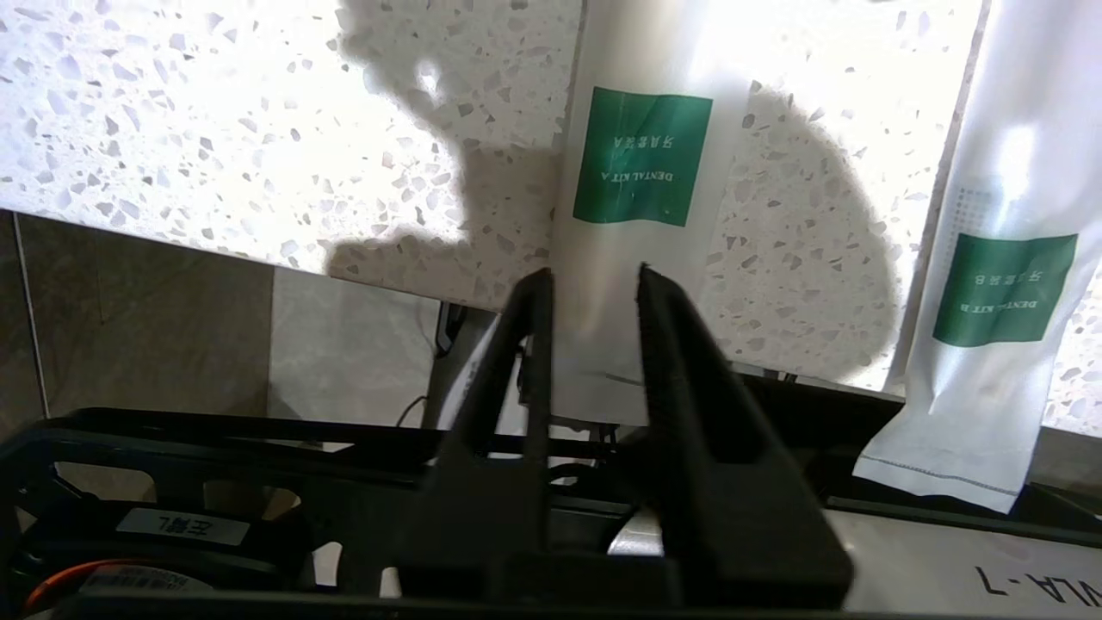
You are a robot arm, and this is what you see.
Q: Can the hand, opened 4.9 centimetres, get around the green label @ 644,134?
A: yes
